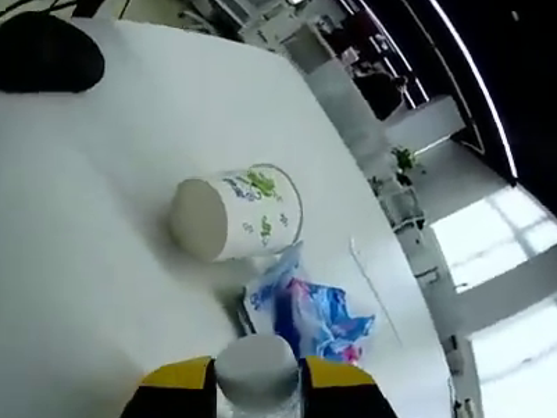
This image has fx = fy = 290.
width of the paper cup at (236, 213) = 5.3 cm
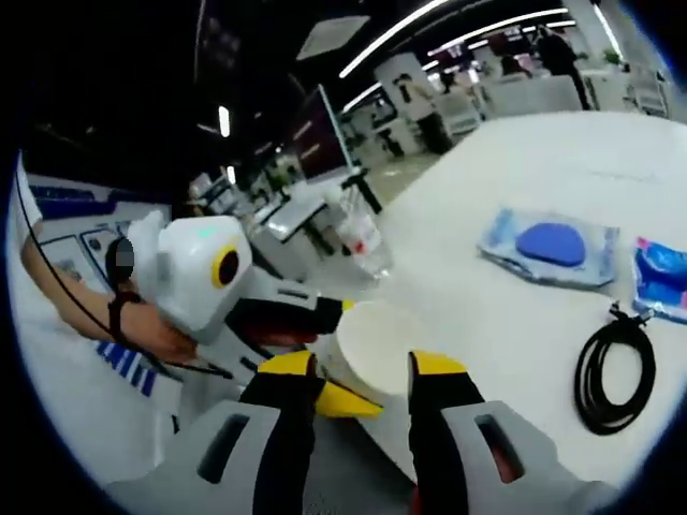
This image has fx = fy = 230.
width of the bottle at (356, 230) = 5.9 cm
